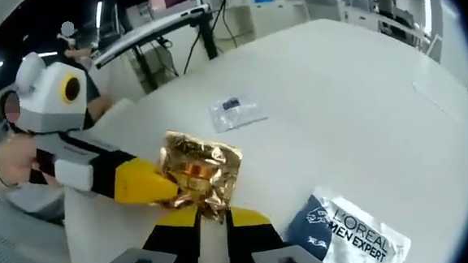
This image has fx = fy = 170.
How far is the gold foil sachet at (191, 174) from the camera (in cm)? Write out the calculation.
Physical span ≈ 6.0 cm
Edges: (160, 166), (234, 186)
Apparent span = √((234 - 160)² + (186 - 166)²) = 77 px
Distance from the camera = focal length · physical span / apparent span = 170 · 6.0 / 77 = 13.2 cm
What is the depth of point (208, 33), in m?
0.497
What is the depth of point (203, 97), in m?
0.266
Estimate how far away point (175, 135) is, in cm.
13.1
